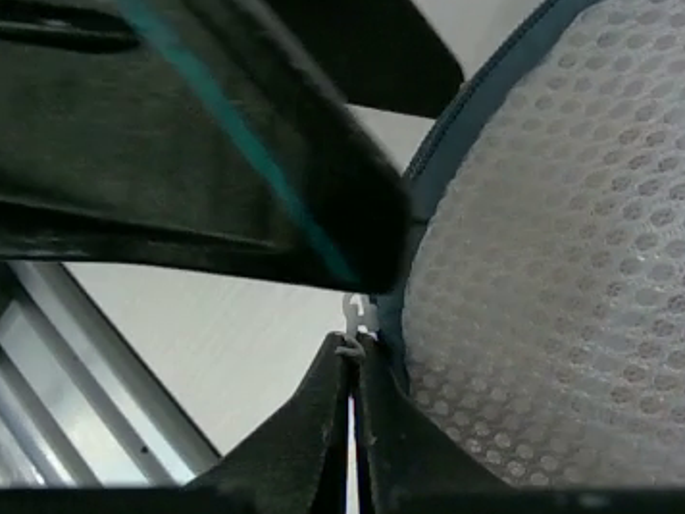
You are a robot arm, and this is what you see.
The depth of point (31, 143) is 7.8 centimetres.
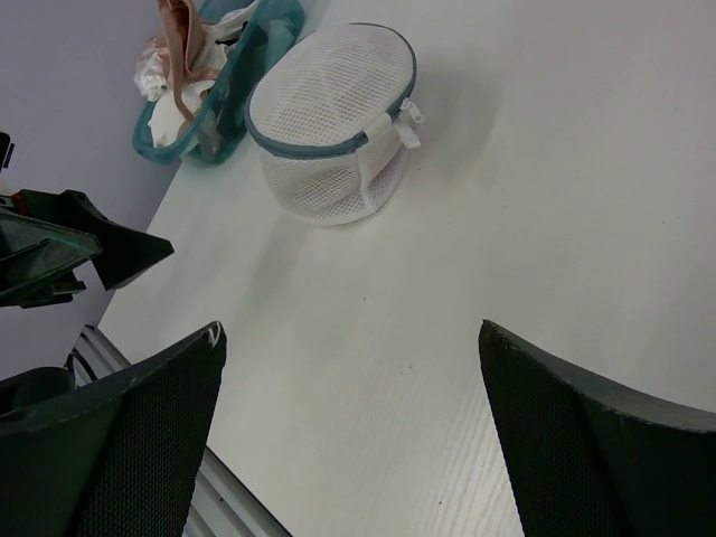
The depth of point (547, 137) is 35.1 centimetres.
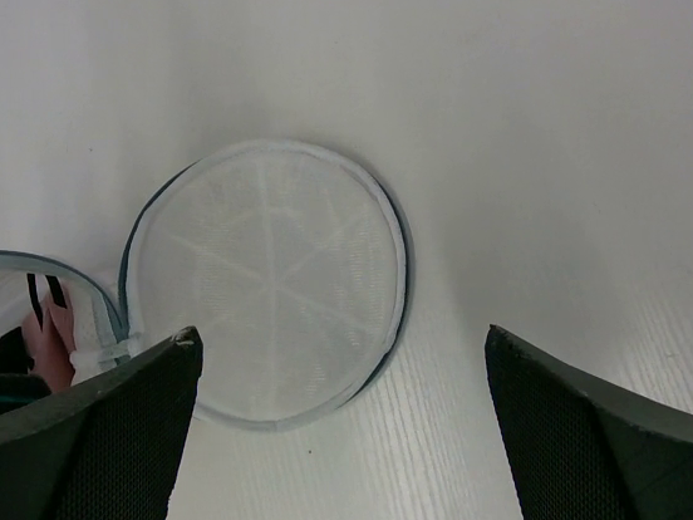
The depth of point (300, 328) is 28.6 centimetres.
